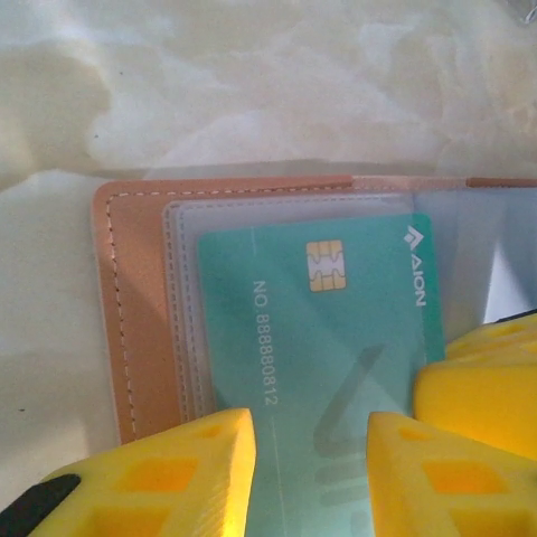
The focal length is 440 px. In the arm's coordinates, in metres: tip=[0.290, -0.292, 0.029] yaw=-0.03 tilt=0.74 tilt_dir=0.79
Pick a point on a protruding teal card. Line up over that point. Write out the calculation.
Protruding teal card: at (324, 323)
Spot straight below the gripper: (298, 427)
Gap right in the picture ≈ 0.005 m
Gap up in the picture ≈ 0.023 m
Picture right, in the arm's axes = (cos(yaw), sin(yaw)) = (cos(-0.03), sin(-0.03)) = (1.000, -0.030)
Picture up, in the arm's axes = (-sin(yaw), cos(yaw)) = (0.030, 1.000)
Move = gap right × picture right + gap up × picture up = 0.005 × (1.000, -0.030) + 0.023 × (0.030, 1.000) = (0.006, 0.023) m
Target = tip + move = (0.290, -0.292) + (0.006, 0.023) = (0.296, -0.269) m
Distance to move = √(0.006² + 0.023²) = 0.024 m
Already lined up (within 0.02 m)? 0.024 ≥ 0.02, so no
